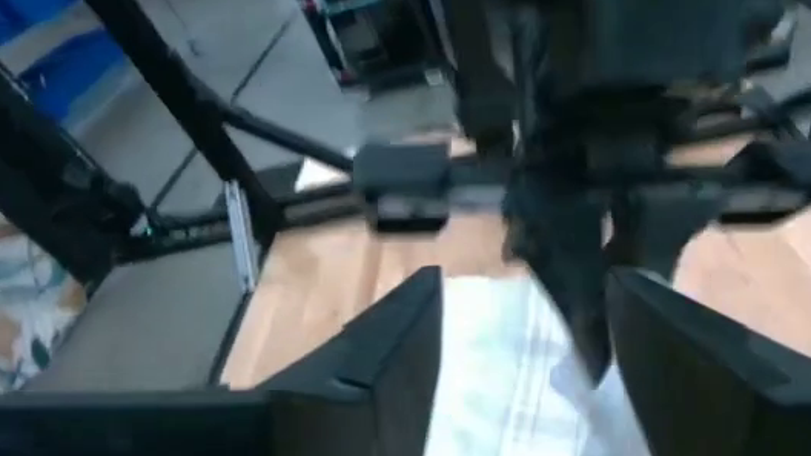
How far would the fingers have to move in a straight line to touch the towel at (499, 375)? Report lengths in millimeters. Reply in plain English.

The gap is 417 millimeters.

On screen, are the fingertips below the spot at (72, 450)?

No.

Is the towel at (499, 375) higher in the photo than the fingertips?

No.

